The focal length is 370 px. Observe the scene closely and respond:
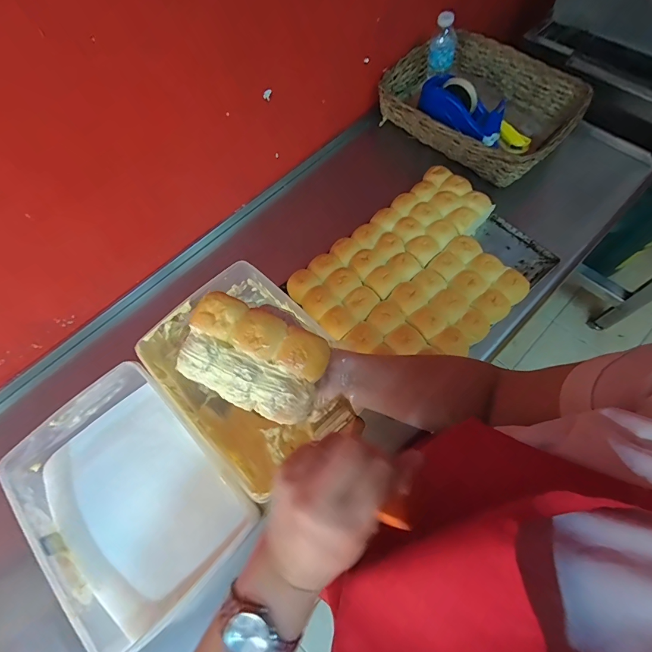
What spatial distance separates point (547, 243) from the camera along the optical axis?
3.965 ft

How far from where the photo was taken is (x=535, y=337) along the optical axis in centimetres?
144.7

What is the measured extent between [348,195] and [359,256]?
334mm

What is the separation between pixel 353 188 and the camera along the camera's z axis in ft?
3.10

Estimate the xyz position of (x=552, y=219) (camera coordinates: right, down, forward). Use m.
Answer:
(0.700, -0.328, 1.131)

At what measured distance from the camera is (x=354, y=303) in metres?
0.66

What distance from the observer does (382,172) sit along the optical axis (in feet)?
3.05

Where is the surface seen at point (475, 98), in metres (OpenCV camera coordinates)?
(0.315, -0.481, 0.773)

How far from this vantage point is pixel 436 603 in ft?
0.64

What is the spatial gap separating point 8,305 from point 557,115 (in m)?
1.18

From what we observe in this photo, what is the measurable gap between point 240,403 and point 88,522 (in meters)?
0.36

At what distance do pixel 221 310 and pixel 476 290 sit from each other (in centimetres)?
45.6

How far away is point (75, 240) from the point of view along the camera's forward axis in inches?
24.44

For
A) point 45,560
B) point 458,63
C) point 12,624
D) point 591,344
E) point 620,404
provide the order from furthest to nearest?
point 591,344 > point 458,63 > point 12,624 > point 45,560 > point 620,404

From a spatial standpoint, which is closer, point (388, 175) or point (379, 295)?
point (379, 295)

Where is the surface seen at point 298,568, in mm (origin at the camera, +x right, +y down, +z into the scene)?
(-18, 160, 241)

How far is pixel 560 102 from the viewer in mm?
833

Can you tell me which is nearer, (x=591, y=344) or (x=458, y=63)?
(x=458, y=63)

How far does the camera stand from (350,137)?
887 millimetres

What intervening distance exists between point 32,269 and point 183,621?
2.038 ft

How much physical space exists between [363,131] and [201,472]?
2.676 feet

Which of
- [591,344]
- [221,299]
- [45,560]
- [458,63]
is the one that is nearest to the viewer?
[221,299]

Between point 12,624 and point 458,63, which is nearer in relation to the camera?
point 12,624
